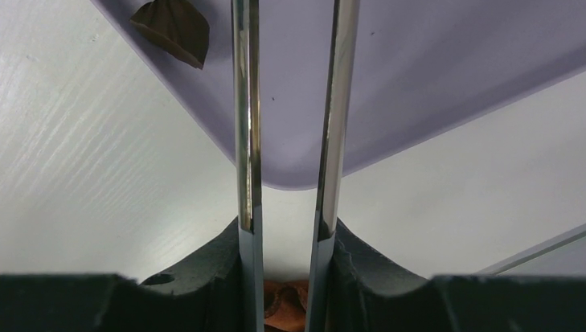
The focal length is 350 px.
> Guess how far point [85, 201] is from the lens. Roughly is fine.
It's 21 cm away.
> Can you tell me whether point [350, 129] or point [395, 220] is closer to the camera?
Closer: point [350, 129]
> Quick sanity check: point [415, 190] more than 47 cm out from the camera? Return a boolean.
false
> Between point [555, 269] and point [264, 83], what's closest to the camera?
Point [264, 83], I think.
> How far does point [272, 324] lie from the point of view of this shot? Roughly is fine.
Roughly 23 cm from the viewpoint.
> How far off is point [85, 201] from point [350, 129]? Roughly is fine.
Around 16 cm.
